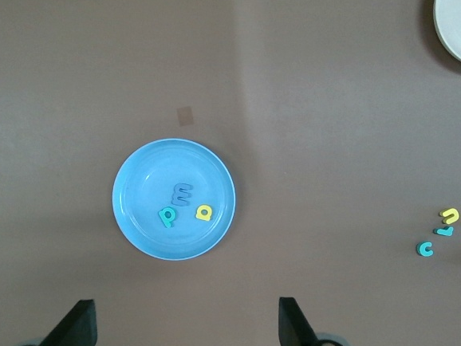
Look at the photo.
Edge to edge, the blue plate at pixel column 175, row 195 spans 20 centimetres.
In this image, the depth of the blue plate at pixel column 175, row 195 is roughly 51 centimetres.
